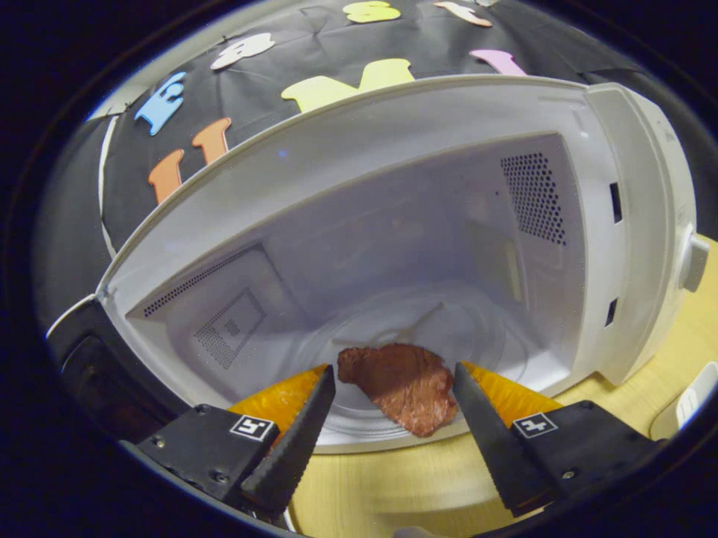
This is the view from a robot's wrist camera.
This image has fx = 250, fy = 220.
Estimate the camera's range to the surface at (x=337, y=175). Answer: Somewhere near 6.5 cm.
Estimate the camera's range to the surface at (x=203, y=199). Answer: The camera is 6.8 cm from the surface at (x=203, y=199).
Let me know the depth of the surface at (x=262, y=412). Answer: Roughly 8.4 cm.
